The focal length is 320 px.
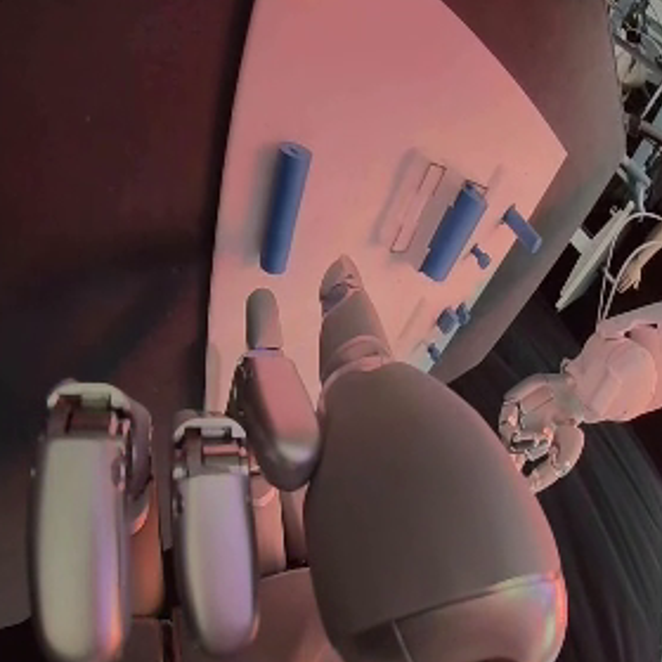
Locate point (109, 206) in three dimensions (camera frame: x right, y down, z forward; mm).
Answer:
(-84, -40, 103)

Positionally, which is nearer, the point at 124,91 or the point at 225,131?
the point at 124,91

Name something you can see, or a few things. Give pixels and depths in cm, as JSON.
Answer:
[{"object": "pin", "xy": [284, 206], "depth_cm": 13.3}]

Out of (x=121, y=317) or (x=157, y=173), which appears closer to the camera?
(x=157, y=173)

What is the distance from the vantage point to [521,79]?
0.186 meters

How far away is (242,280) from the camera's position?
0.539 feet

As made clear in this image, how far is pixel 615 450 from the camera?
159.6 centimetres

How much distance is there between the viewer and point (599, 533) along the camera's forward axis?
45.02 inches

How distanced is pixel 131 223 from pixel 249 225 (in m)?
0.054

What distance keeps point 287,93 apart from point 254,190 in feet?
0.121

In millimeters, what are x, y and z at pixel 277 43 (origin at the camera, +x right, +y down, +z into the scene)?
(-20, -86, 102)

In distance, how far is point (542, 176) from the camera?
301 millimetres

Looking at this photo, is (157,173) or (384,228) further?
(384,228)

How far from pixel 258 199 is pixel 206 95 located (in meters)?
0.046

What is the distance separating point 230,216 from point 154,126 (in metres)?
0.047

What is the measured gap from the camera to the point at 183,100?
3.89 inches

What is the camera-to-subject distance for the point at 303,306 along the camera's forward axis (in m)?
0.210

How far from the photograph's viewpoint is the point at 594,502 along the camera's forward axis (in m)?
1.241
